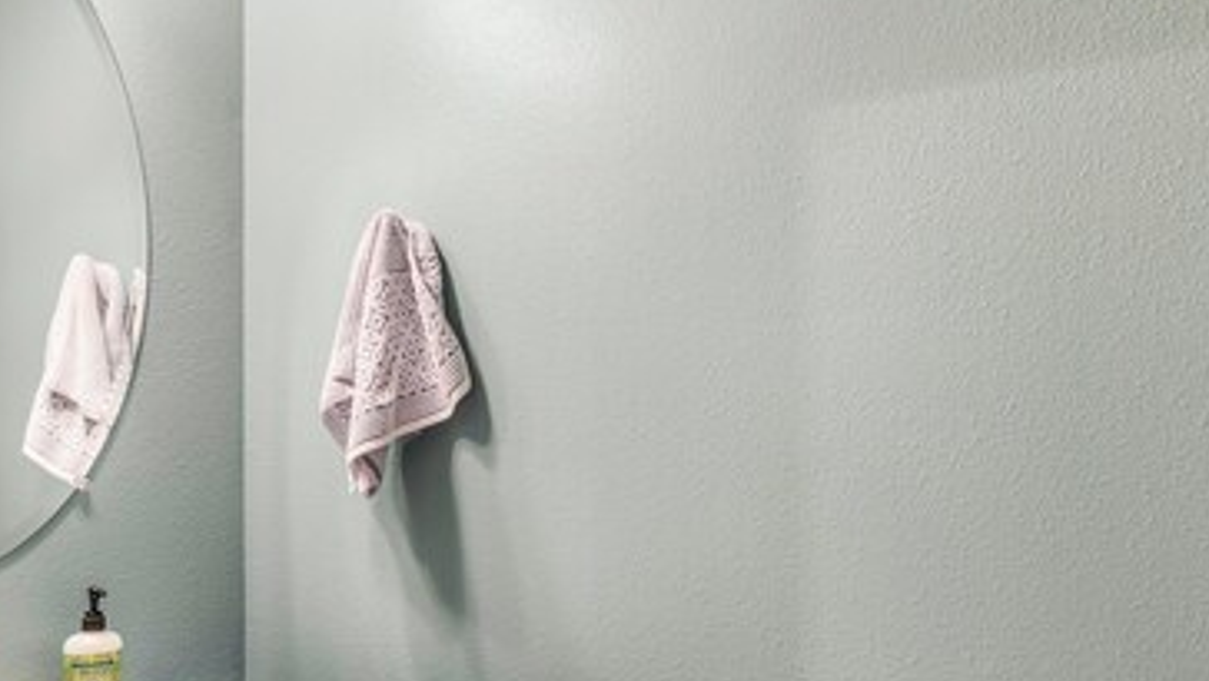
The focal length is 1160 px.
How long is the white hand towel at (390, 350) at its longest point?
0.4 metres
